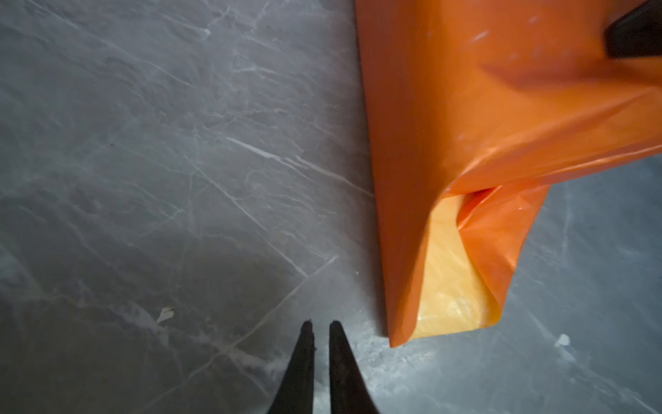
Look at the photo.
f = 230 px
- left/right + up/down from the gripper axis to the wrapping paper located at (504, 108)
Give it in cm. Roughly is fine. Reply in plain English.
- The gripper should go 6 centimeters right and 8 centimeters up.
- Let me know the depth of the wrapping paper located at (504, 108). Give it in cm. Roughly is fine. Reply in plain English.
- Roughly 8 centimeters from the viewpoint.
